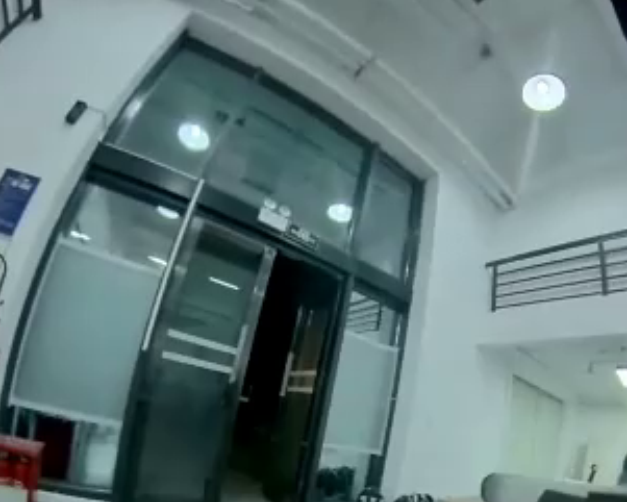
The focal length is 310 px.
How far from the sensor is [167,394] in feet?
7.07

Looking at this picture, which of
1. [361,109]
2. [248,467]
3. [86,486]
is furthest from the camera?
[361,109]

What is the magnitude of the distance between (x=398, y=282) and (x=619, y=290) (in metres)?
2.59

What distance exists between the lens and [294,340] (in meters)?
3.34

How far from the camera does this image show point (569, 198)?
3862 mm

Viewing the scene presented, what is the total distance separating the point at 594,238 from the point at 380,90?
3.18 meters

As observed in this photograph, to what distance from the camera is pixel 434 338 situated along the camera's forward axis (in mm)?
3352

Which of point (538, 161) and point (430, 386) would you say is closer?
point (430, 386)

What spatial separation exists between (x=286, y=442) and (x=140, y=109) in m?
3.54

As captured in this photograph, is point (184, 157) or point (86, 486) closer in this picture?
point (86, 486)

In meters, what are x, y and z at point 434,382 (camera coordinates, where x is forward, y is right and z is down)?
(3.156, 1.369, 1.420)

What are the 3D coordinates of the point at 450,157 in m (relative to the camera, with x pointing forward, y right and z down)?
(4.415, 1.885, -1.411)

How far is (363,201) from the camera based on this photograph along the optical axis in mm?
3840

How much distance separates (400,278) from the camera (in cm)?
387.6

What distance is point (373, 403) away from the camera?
3.08 meters

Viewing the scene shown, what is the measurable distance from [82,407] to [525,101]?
5364mm

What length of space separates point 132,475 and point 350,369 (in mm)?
2247

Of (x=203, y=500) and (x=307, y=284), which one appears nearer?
(x=203, y=500)

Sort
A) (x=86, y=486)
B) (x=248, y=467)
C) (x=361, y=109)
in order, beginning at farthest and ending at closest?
(x=361, y=109) → (x=248, y=467) → (x=86, y=486)

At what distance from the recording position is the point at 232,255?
9.269 ft

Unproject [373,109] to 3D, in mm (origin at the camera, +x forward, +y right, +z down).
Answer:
(4005, 706, -1786)

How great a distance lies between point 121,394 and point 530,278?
4767 millimetres

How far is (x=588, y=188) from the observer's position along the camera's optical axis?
12.046ft
